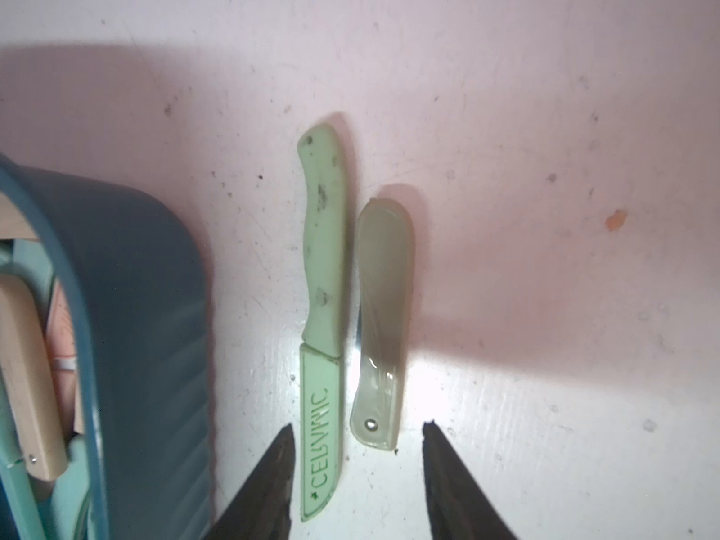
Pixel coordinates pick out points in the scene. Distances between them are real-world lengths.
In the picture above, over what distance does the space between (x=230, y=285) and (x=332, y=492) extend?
106 mm

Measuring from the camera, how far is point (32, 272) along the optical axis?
6.15 inches

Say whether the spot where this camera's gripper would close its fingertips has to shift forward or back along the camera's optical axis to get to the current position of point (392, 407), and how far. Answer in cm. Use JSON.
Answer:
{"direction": "forward", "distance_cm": 3.6}

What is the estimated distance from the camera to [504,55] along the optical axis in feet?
0.356

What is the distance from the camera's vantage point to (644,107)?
0.102 metres

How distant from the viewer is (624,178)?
4.18 inches

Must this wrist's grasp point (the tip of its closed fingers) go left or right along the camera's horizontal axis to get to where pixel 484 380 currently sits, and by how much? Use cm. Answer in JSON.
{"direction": "right", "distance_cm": 5.0}

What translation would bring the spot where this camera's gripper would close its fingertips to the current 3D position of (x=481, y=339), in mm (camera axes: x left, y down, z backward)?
(-48, -24, -29)

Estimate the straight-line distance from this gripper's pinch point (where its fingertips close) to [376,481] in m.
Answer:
0.068

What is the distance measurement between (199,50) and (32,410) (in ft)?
0.622

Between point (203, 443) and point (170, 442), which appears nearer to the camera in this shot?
point (170, 442)

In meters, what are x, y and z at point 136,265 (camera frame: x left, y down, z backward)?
(0.080, -0.001, -0.110)

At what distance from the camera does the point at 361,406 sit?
0.132 metres

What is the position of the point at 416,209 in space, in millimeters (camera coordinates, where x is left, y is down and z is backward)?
(-23, -23, -121)

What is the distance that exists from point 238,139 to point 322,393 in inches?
4.34

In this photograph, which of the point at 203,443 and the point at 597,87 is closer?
the point at 597,87

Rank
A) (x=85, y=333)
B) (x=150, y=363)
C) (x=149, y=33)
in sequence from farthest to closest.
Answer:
(x=149, y=33) → (x=150, y=363) → (x=85, y=333)

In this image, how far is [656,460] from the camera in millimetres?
119

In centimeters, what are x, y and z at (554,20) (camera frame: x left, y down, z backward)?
(-6.8, -8.2, -10.4)

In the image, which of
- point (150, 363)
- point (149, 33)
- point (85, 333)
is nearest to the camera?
point (85, 333)

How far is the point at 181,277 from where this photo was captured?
0.424 ft

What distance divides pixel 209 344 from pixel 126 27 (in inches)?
5.43

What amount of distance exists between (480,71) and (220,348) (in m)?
0.158

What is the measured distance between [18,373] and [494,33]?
265 millimetres

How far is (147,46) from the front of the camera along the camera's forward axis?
0.135m

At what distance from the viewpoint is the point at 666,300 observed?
109mm
